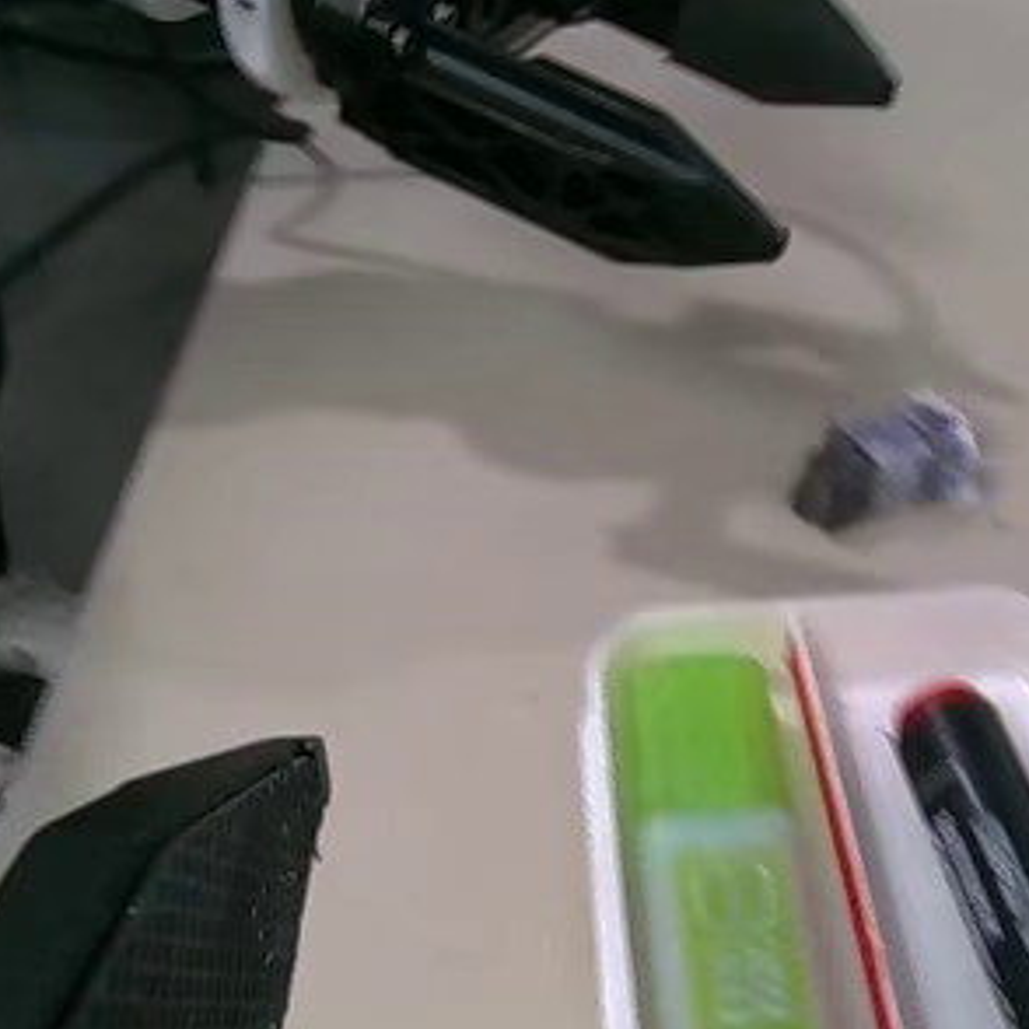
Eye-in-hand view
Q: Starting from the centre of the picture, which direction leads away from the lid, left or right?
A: left
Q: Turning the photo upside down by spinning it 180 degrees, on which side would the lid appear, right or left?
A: left
